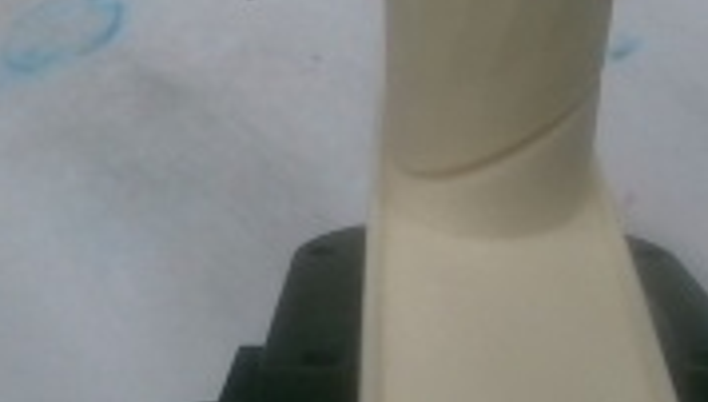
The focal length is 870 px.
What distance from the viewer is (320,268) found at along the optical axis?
99 mm

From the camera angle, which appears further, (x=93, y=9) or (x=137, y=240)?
(x=93, y=9)

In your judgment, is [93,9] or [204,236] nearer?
[204,236]

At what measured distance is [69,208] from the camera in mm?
279

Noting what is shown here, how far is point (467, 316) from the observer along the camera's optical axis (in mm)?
86

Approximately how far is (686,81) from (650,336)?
7.53 inches

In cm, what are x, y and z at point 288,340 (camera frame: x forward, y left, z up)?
(8.7, 0.6, -1.4)

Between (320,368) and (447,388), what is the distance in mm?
13

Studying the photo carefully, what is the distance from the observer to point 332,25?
308mm

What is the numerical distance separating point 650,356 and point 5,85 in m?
0.30

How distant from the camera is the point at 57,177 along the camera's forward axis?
0.29 metres

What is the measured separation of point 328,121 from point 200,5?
0.09m

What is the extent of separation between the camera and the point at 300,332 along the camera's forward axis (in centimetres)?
8.8

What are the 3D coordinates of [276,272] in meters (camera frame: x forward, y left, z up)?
(0.243, 0.021, -0.020)

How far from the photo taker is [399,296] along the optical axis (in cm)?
8.9

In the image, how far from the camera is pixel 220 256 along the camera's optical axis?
25.2 cm

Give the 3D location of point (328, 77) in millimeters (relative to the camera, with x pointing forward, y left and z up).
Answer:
(291, 8, 40)

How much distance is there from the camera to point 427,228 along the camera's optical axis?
0.10m
